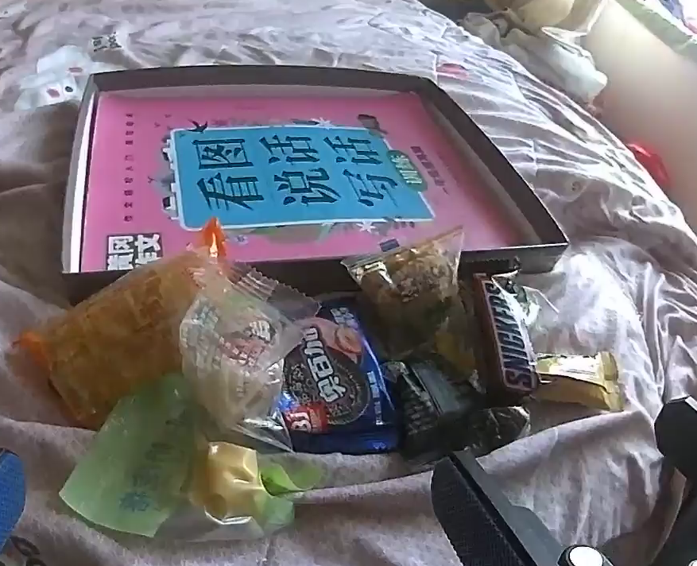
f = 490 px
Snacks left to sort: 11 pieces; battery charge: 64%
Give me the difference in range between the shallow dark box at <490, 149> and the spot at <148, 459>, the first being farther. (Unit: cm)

approximately 20.1 cm

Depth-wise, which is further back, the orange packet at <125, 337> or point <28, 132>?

point <28, 132>

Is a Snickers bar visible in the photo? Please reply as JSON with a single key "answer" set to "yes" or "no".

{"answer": "yes"}

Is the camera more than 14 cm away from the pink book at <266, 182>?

yep

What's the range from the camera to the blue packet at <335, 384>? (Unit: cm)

approximately 21.3 cm

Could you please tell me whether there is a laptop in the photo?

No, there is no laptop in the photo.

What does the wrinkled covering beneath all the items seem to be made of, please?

Soft woven fabric

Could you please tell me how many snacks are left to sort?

There are 11 pieces left to sort.

